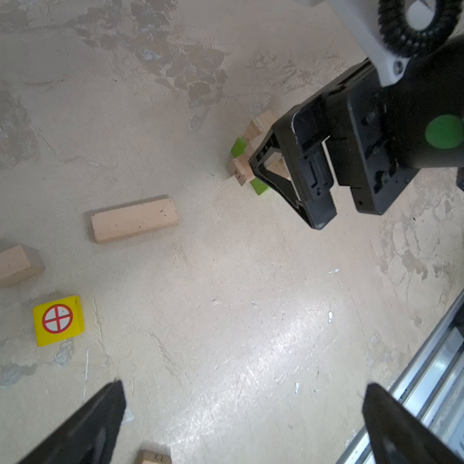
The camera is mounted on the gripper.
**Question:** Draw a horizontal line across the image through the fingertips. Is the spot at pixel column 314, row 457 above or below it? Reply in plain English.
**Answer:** In the image, the spot at pixel column 314, row 457 is below the fingertips.

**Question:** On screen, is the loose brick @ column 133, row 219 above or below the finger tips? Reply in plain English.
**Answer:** In the picture, the loose brick @ column 133, row 219 is above the finger tips.

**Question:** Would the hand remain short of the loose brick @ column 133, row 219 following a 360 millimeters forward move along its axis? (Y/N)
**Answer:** N

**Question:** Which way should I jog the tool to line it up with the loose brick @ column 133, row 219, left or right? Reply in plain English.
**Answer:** To line up with the loose brick @ column 133, row 219, the gripper must shift left.

